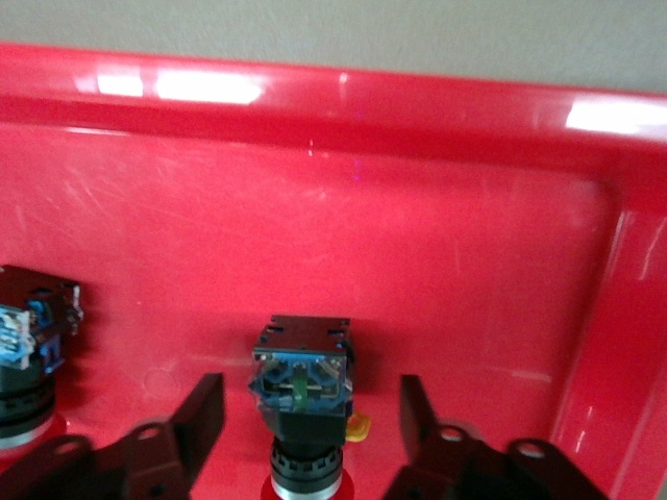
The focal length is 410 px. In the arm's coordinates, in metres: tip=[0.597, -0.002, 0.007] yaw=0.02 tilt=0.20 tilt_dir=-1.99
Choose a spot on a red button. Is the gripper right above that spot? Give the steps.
Red button: pixel (302, 391)
Where the gripper would land: (311, 407)
Gap right in the image ≈ 0.000 m
Gap up in the image ≈ 0.021 m
Image right, in the arm's axes = (cos(yaw), sin(yaw)) = (cos(0.02), sin(0.02)) = (1.000, 0.020)
Image up, in the arm's axes = (-sin(yaw), cos(yaw)) = (-0.020, 1.000)
Move = gap right × image right + gap up × image up = 0.000 × (1.000, 0.020) + 0.021 × (-0.020, 1.000) = (0.000, 0.021) m
Target = tip + move = (0.597, -0.002) + (0.000, 0.021) = (0.597, 0.019) m
Distance to move = √(0.000² + 0.021²) = 0.021 m
Lined up (within 0.02 m)? 0.021 ≥ 0.02, so no
